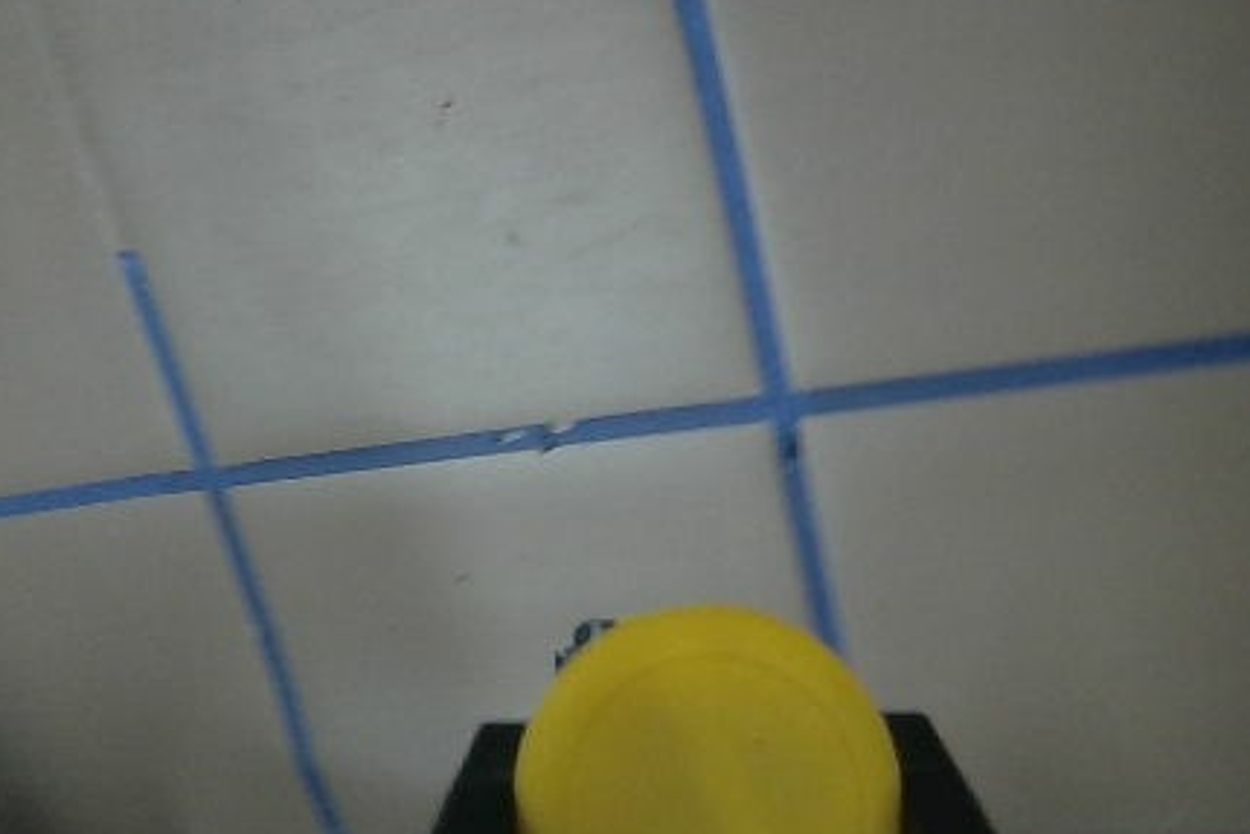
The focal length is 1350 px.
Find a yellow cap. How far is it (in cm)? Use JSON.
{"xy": [710, 774], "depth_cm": 13.8}
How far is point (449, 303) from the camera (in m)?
0.455
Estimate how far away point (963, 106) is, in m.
0.415
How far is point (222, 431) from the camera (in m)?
0.478
